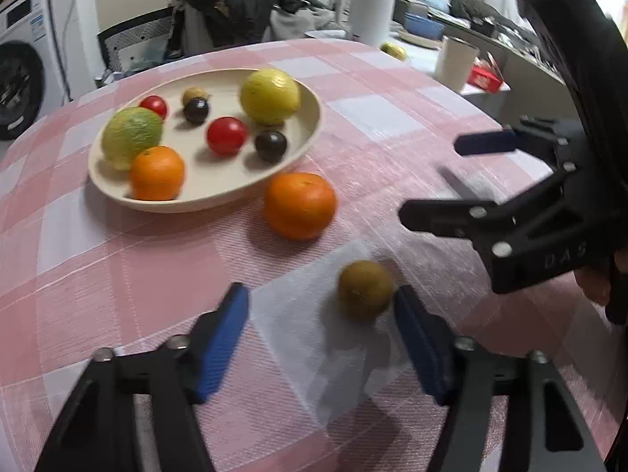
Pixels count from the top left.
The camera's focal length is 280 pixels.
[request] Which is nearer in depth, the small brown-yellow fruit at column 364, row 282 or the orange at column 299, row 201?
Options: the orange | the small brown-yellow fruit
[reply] the small brown-yellow fruit
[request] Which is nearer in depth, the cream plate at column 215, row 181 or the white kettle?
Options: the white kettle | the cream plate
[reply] the cream plate
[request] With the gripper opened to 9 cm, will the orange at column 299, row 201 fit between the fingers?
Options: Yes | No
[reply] Yes
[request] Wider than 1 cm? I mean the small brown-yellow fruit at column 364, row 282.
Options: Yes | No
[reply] Yes
